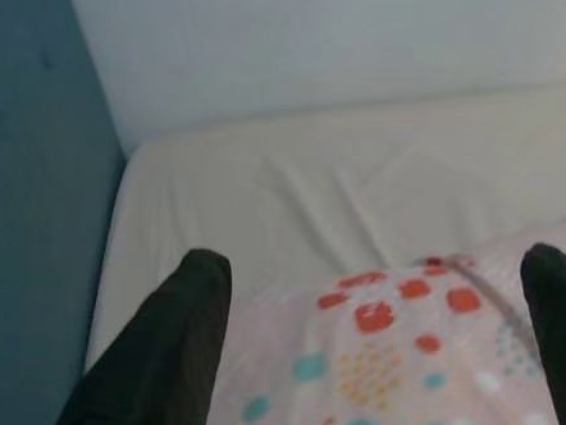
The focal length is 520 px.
what depth is the surface at x=192, y=201 at
Report lengths in centimetres. Format: JSON
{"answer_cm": 87.7}
Quick one: depth of the surface at x=28, y=206 (centimetres)? Format: JSON
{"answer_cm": 58.6}
Depth-wise, the surface at x=169, y=342 or the surface at x=333, y=304: which comes first? Format: JSON
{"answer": "surface at x=169, y=342"}
quick check: the surface at x=442, y=324 or the surface at x=496, y=197 closer to cam? Format: JSON
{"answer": "surface at x=442, y=324"}
I want to know how far the surface at x=74, y=320 is from the surface at x=192, y=201. Report lengths in centimetres. Format: JSON
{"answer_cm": 27.7}
